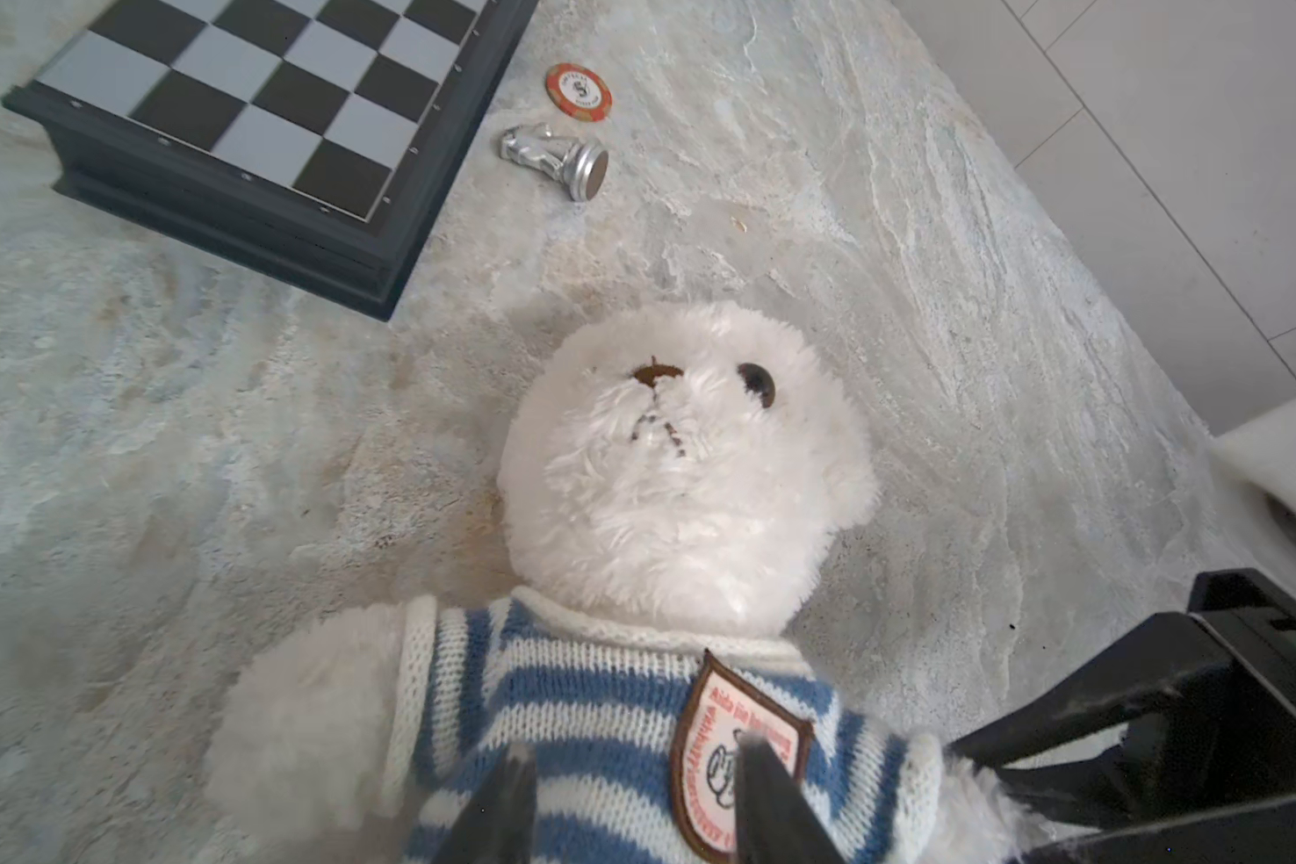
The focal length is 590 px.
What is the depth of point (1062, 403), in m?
0.421
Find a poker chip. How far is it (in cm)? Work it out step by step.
Location: (578, 89)
Endpoints: (546, 75), (609, 107)
Apparent size = √((609 - 546)² + (107 - 75)²) = 71 px
Physical size ≈ 4.0 cm
Distance = focal length · physical size / apparent size = 590 · 4.0 / 71 = 33.2 cm
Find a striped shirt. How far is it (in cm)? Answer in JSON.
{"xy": [554, 689], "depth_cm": 14.7}
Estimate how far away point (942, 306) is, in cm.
41.1
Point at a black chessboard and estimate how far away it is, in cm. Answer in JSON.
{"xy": [262, 107], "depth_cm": 22.6}
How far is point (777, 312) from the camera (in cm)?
34.6
